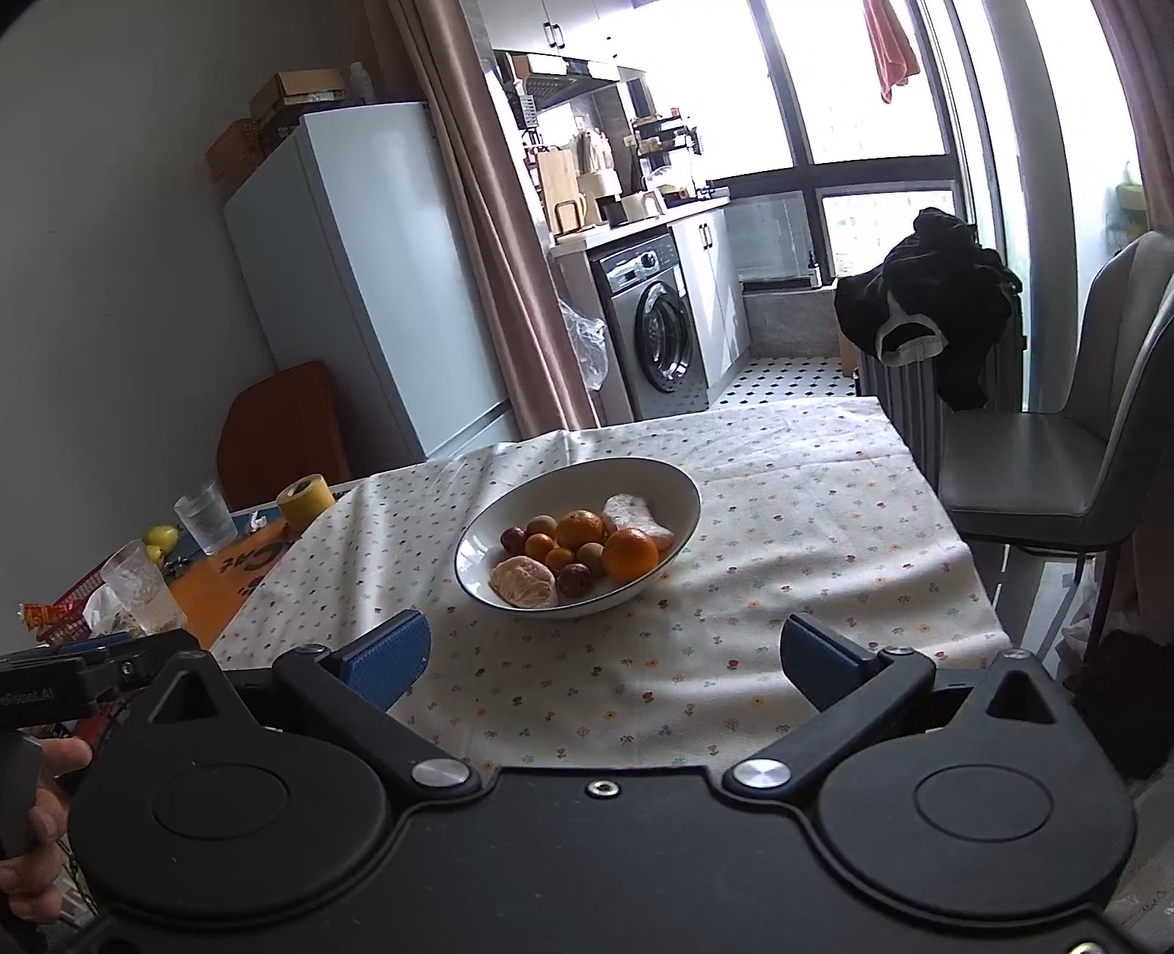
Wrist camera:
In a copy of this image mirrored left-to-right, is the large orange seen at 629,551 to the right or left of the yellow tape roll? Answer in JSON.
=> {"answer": "left"}
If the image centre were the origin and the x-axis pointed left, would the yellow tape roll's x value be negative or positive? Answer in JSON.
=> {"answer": "positive"}
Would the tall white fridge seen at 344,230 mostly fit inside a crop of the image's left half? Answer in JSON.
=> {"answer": "yes"}
